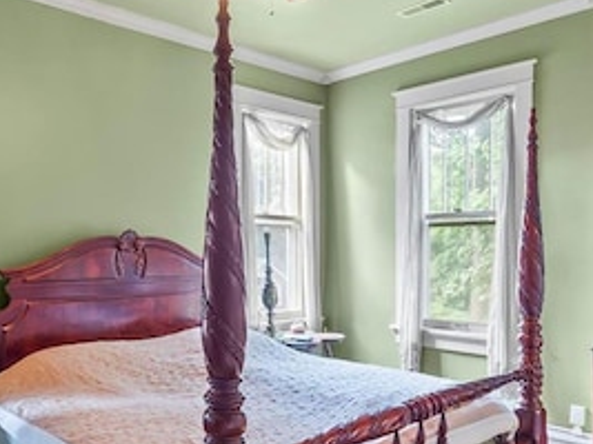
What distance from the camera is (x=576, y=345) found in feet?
12.5

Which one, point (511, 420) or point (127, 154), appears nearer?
point (511, 420)

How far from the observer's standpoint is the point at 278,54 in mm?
4682

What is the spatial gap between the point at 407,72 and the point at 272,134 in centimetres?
114

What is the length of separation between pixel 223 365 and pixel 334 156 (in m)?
3.86

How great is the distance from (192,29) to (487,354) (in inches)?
119

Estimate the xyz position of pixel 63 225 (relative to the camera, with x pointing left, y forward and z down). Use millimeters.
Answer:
(1412, 3425, 27)

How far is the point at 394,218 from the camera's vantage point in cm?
476

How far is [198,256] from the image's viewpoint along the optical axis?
13.0 ft

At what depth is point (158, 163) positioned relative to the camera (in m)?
3.98

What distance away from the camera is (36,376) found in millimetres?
2740

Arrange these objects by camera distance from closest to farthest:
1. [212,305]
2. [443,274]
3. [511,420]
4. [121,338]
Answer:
[212,305] → [511,420] → [121,338] → [443,274]

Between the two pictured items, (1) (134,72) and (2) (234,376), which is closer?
(2) (234,376)

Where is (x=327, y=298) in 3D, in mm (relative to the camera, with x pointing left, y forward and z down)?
(-240, 5152, 683)

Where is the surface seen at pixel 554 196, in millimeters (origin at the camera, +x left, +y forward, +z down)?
(-1619, 3994, -144)

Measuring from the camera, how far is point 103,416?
7.49 ft

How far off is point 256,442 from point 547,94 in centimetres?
306

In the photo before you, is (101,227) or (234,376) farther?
(101,227)

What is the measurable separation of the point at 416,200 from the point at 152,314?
2.17 metres

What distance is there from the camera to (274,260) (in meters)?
4.84

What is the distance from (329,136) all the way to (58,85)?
7.99 ft

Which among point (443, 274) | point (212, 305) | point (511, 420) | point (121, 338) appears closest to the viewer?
point (212, 305)

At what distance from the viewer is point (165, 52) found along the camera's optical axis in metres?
4.06
